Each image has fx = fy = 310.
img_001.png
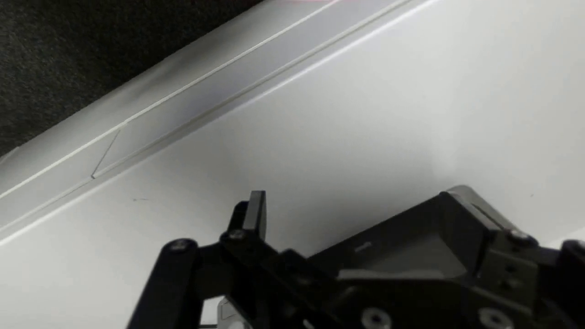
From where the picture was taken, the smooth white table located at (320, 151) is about forty-two centimetres away.
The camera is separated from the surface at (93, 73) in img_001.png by one hundred fifteen centimetres.
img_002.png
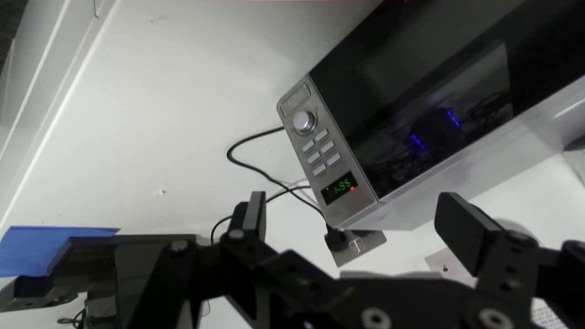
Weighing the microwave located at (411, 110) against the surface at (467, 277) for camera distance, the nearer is the microwave located at (411, 110).
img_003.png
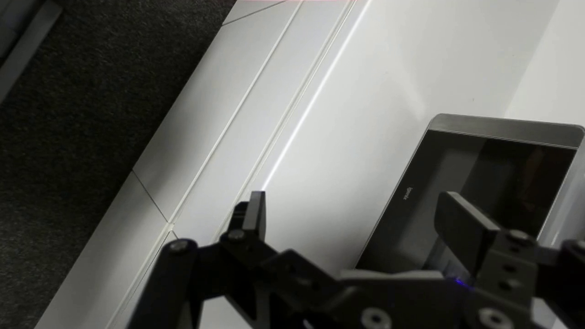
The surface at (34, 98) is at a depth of one hundred one centimetres.
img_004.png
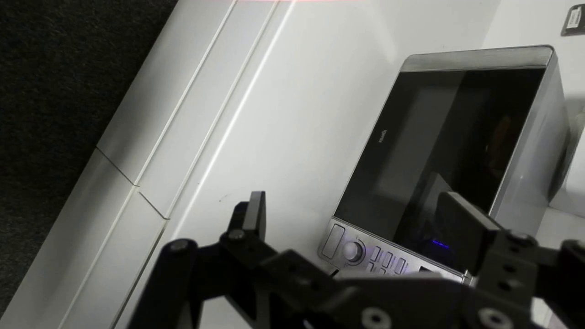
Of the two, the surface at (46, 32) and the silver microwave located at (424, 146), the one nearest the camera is the silver microwave located at (424, 146).
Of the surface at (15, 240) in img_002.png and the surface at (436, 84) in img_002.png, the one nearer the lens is the surface at (436, 84) in img_002.png.
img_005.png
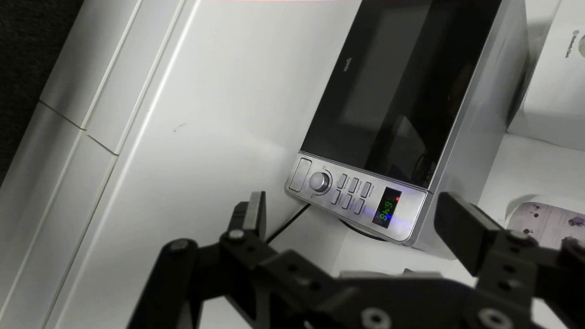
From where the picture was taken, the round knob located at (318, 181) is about fifty-one centimetres away.
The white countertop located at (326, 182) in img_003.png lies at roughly fifty-four centimetres from the camera.
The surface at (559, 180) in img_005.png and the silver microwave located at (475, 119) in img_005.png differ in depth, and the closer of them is the silver microwave located at (475, 119) in img_005.png.
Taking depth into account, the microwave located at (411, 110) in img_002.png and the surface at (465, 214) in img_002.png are twenty-seven centimetres apart.
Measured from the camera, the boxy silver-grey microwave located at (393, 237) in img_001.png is forty-seven centimetres away.
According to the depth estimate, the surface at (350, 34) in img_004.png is fifty-four centimetres from the camera.
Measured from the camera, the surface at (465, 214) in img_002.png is fourteen centimetres away.
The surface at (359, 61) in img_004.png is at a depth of fifty-seven centimetres.
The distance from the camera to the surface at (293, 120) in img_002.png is forty-nine centimetres.
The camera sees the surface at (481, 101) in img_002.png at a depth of thirty-three centimetres.
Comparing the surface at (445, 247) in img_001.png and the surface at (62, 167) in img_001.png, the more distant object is the surface at (62, 167) in img_001.png.
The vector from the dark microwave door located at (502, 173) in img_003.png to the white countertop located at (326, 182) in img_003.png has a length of twenty-eight centimetres.
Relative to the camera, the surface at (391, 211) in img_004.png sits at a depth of fifty-one centimetres.
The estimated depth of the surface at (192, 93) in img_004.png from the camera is sixty-one centimetres.
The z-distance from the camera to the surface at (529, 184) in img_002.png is fifty-four centimetres.
